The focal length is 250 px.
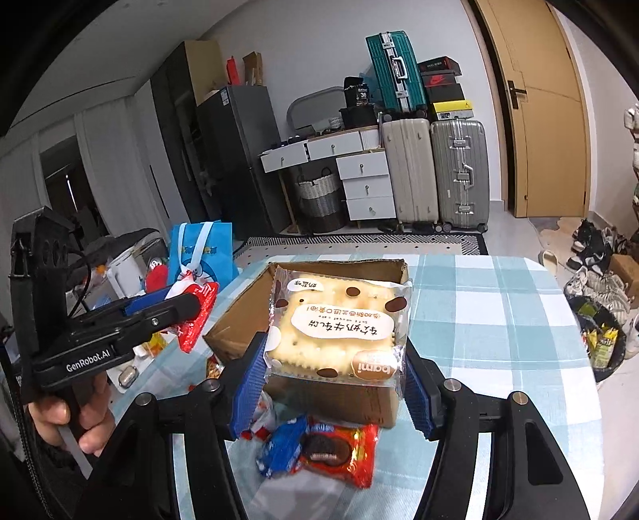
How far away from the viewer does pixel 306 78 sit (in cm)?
165.4

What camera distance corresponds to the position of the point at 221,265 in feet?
1.936

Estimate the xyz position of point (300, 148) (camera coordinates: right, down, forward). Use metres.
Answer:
(-0.220, -0.925, 1.595)

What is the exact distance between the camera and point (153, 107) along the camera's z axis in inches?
69.72

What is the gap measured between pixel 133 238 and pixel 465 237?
240.1 cm

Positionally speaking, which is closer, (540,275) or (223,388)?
(223,388)

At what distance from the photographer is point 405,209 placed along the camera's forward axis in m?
1.618

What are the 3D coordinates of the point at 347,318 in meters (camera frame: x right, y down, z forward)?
(0.007, 0.019, 0.112)

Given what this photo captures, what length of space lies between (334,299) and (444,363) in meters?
0.211

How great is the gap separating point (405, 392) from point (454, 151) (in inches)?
62.85

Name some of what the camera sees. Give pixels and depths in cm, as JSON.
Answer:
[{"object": "biscuit pack", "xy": [340, 324], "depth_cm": 11.0}]

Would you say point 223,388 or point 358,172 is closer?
point 223,388

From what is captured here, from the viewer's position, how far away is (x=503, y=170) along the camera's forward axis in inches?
61.28

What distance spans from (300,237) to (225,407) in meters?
2.020

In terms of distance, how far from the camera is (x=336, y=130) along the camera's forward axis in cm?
157.5

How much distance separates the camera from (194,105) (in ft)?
5.590

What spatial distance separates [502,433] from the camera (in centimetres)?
5.1

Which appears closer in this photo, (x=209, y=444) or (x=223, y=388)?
(x=209, y=444)
